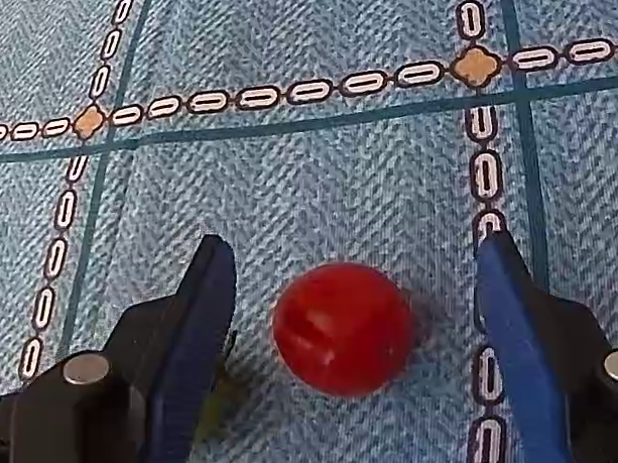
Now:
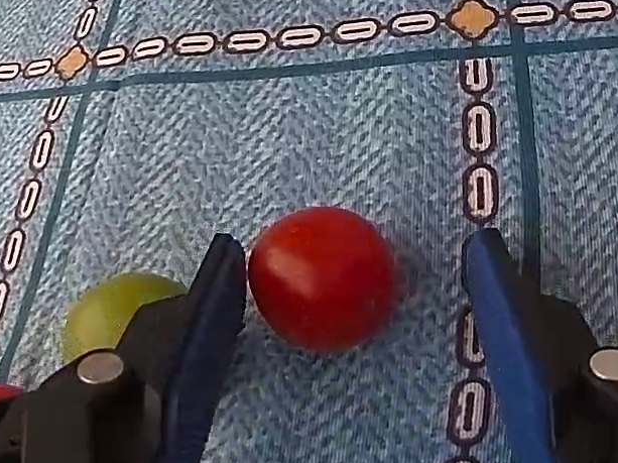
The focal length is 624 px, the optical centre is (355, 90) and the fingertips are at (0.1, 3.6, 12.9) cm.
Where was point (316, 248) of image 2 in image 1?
[335, 300]
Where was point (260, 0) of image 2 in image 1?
[269, 55]
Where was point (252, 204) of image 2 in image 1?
[273, 257]
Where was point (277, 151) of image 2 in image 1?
[294, 206]
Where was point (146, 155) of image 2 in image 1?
[168, 213]
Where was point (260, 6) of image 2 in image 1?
[269, 61]
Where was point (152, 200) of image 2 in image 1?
[176, 256]
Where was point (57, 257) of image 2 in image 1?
[88, 314]
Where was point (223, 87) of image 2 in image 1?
[238, 144]
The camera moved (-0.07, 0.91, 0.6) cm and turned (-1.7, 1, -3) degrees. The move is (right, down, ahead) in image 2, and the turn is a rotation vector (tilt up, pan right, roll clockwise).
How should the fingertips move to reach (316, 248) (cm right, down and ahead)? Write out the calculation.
Match in image 1: (335, 300)
Lens distortion: too large to triangulate
Estimated depth ≈ 11.3 cm
Right of the camera = (x − centre x) × depth ÷ focal length = (316 − 355) × 11.3 ÷ 624 = -0.7 cm
Down from the camera = (y − centre y) × depth ÷ focal length = (248 − 90) × 11.3 ÷ 624 = 2.9 cm
Offset = (right, down, depth) − fingertips = (-0.7, 2.9, 11.3) − (0.1, 3.6, 12.9) = (-0.8, -0.7, -1.6) cm
Would the fingertips close on that exact spot? maybe
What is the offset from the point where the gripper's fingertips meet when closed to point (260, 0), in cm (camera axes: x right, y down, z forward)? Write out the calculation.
Match in image 1: (269, 55)
Lens distortion: small
Without the rotation = (269, 55) rotated by (1.7, -1, 3) degrees = (260, 32)
Disparity in y = 32 − 0 = 32 px
Pixels from centre = 32 − 90 = -58 px
Depth = (focal length × move down − pixels from centre × move ahead) ÷ disparity = (624 × 0.91 − (-58) × 0.6) ÷ 32 = (567.84 − (-34.8)) ÷ 32 = 602.64 ÷ 32 = 18.8 cm
Right of the camera = (x − centre x) × depth ÷ focal length = (260 − 355) × 18.8 ÷ 624 = -2.9 cm
Down from the camera = (y − centre y) × depth ÷ focal length = (0 − 90) × 18.8 ÷ 624 = -2.7 cm
Offset = (right, down, depth) − fingertips = (-2.9, -2.7, 18.8) − (0.1, 3.6, 12.9) = (-3.0, -6.3, 5.9) cm
Would the fingertips close on that exact spot? no
